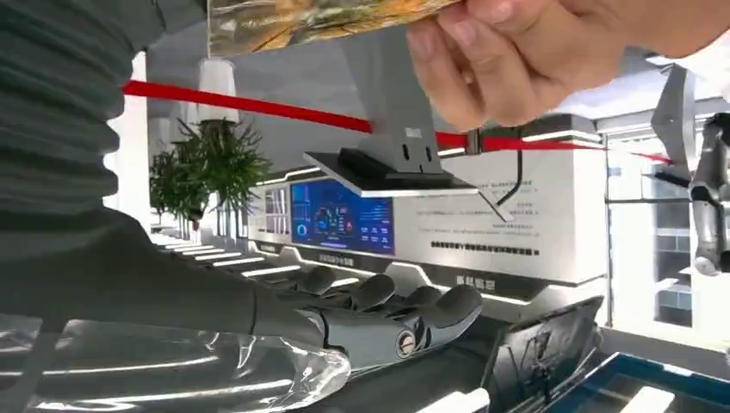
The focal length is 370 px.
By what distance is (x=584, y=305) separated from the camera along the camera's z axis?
2812 mm

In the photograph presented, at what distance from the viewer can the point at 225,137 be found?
7.266 ft

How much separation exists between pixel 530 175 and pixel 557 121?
2.401 ft

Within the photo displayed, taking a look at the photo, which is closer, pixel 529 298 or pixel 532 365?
pixel 532 365

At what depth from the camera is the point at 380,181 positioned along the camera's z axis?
1.020 meters

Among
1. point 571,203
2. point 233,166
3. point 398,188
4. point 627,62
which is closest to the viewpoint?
point 398,188

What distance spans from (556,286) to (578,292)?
245mm

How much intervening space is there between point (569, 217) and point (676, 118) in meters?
1.913

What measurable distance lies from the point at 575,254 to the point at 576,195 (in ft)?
2.241

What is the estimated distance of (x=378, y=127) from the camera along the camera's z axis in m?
1.091

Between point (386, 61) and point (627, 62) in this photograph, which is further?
point (627, 62)

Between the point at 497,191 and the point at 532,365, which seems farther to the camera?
the point at 497,191

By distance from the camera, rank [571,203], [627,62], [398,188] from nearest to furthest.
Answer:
[398,188], [627,62], [571,203]

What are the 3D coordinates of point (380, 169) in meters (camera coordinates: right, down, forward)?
(0.040, -0.109, 1.043)

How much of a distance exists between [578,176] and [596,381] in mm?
2348

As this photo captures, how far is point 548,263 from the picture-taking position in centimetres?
449.3

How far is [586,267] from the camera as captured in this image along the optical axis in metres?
4.368

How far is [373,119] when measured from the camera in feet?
3.630

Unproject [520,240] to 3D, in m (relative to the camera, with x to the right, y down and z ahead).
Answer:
(1.972, 0.401, 4.735)

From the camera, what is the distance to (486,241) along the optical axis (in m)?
5.016

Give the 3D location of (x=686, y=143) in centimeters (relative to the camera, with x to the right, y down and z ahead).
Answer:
(224.2, -46.0, 257.5)

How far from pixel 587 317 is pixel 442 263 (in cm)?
258.7

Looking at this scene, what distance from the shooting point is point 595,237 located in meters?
4.526
